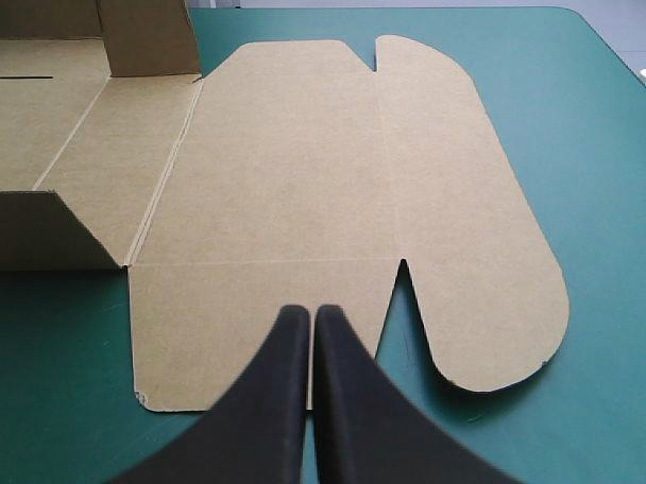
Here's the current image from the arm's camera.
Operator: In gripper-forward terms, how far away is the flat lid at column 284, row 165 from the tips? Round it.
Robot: 0.32m
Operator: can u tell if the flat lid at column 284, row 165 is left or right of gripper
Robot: left
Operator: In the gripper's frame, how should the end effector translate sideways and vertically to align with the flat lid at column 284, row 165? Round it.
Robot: left: 0.02m, then down: 0.05m
